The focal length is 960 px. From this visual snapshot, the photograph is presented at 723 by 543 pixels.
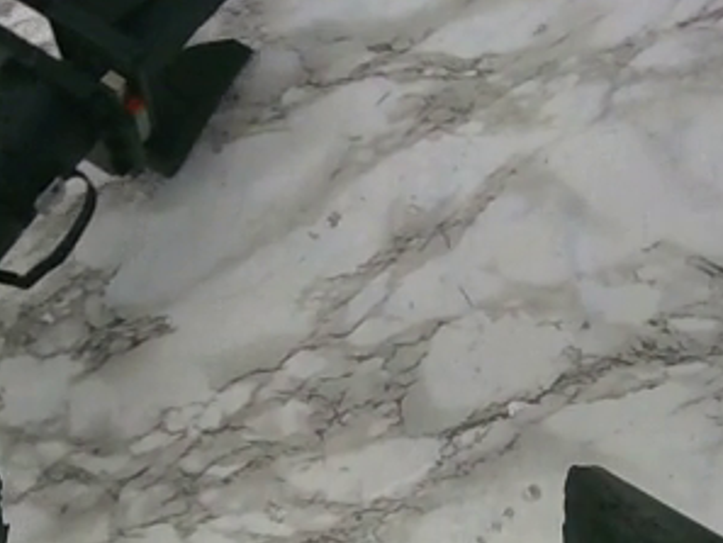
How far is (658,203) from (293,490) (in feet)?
0.68

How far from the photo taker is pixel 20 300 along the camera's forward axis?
0.56 metres

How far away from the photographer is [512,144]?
44.9 cm

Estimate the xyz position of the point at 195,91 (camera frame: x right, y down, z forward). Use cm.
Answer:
(-8.8, -9.4, 51.2)

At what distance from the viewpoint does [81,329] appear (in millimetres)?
528

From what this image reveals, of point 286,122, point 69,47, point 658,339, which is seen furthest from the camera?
point 286,122

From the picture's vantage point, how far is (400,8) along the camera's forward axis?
501mm

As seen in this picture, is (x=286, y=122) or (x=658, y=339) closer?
(x=658, y=339)

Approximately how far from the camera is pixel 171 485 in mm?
470

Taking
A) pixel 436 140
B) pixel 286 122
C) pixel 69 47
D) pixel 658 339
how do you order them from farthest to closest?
pixel 286 122
pixel 436 140
pixel 69 47
pixel 658 339

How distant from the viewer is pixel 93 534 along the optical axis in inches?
18.97

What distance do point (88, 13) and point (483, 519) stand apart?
278 mm

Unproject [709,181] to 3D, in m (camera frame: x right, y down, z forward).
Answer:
(0.143, -0.036, 0.405)

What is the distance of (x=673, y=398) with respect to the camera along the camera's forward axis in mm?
383

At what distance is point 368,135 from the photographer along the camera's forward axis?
0.48 metres

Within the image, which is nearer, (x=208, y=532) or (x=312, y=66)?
(x=208, y=532)

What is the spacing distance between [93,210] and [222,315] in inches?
4.11

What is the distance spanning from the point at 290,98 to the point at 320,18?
46 mm

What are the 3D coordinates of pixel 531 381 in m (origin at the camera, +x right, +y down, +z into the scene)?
(0.072, 0.047, 0.409)

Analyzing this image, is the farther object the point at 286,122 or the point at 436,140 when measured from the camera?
the point at 286,122

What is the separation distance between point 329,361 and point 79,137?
0.16m

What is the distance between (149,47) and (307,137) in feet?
0.34

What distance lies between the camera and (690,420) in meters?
0.38
